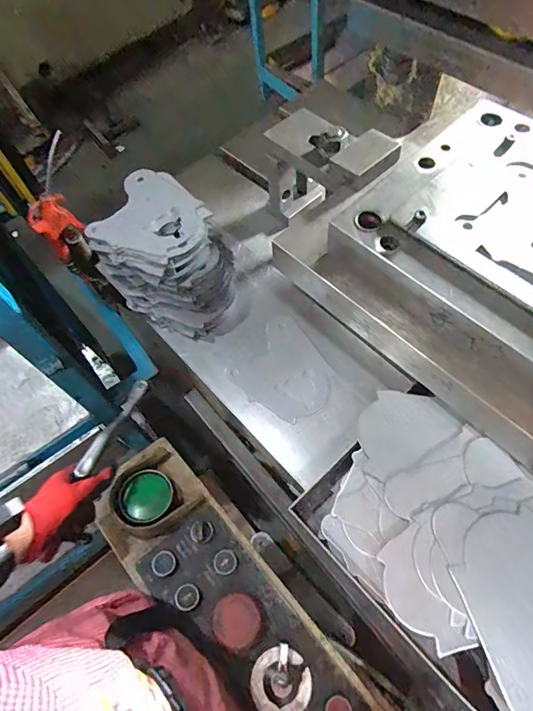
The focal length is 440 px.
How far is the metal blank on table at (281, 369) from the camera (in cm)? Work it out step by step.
Edges: (251, 356), (323, 408)
Real span: about 12.3 cm
Apparent span = sqrt((323 - 251)^2 + (408 - 356)^2) = 89 px
Depth = focal length * real span / apparent span = 440 * 12.3 / 89 = 60.8 cm
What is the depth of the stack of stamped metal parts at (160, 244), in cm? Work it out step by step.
Edges: (91, 223), (218, 334)
Real span: about 23.3 cm
Apparent span = sqrt((218 - 91)^2 + (334 - 223)^2) = 169 px
Depth = focal length * real span / apparent span = 440 * 23.3 / 169 = 60.7 cm
